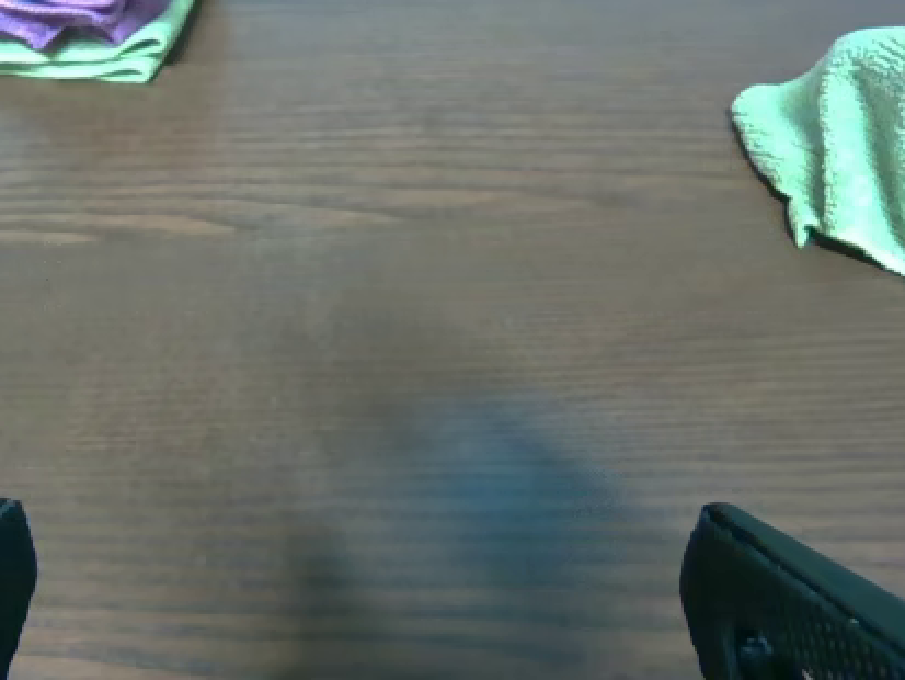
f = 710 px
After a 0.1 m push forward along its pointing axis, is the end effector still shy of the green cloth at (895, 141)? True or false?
True
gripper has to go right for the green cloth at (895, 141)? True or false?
True
